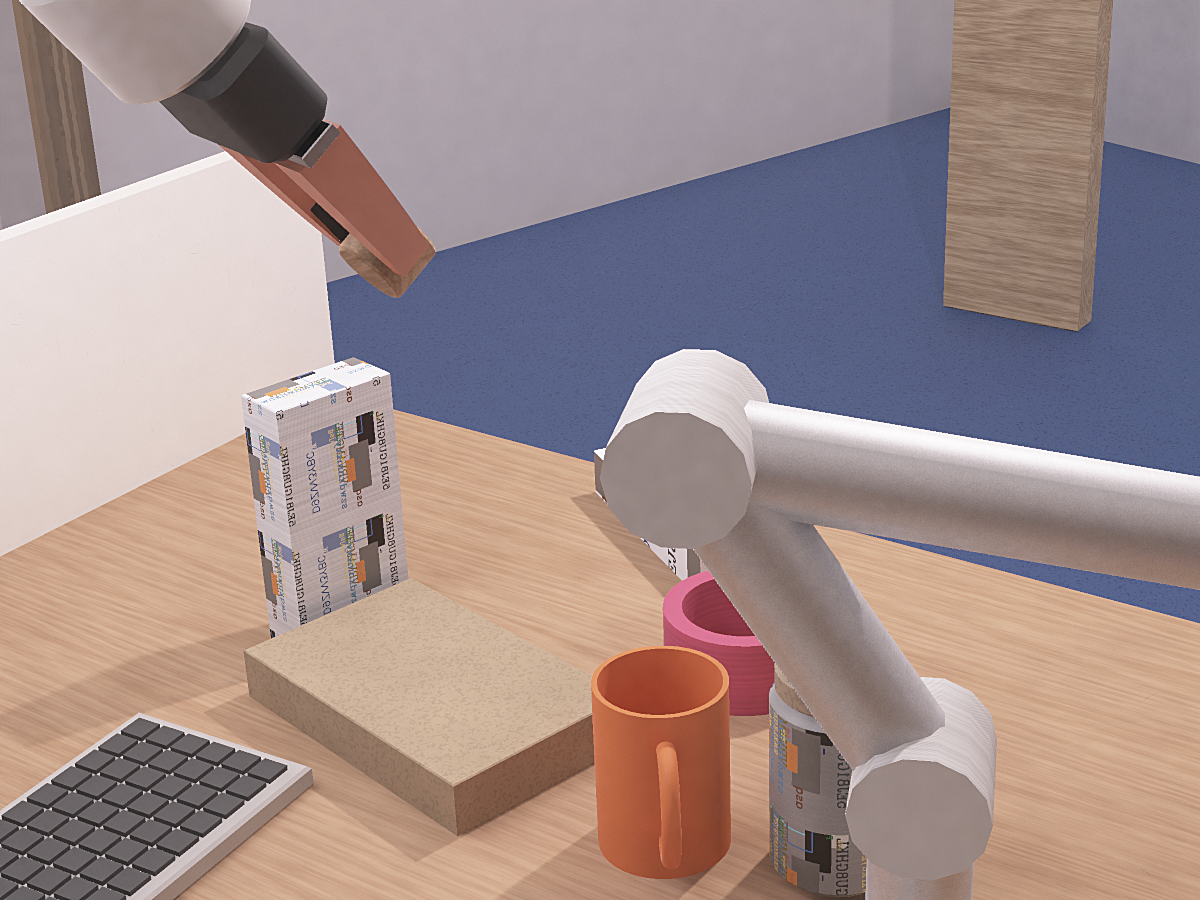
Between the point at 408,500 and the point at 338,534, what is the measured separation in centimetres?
22.3

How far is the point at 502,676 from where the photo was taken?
1171mm

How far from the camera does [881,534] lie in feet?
2.748

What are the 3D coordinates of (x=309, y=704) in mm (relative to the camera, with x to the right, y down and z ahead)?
(-171, 149, 1168)

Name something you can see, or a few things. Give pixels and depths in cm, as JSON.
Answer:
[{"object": "mug", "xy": [662, 761], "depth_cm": 99.2}]

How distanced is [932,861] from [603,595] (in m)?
0.491

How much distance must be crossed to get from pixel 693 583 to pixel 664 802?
0.881 feet

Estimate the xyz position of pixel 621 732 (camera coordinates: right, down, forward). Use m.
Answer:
(0.011, 0.144, 1.014)

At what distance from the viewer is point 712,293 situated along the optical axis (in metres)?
3.791

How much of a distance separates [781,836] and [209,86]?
50.3 centimetres

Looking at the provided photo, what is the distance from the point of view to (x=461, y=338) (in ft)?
11.902

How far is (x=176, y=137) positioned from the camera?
362.8 centimetres

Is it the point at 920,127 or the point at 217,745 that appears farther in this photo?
the point at 920,127

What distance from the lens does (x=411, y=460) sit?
1533mm

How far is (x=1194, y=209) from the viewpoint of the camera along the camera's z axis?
4136 mm

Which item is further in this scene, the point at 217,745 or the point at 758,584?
the point at 217,745

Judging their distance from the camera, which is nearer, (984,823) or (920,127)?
(984,823)

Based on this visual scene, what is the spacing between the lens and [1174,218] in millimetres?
4088
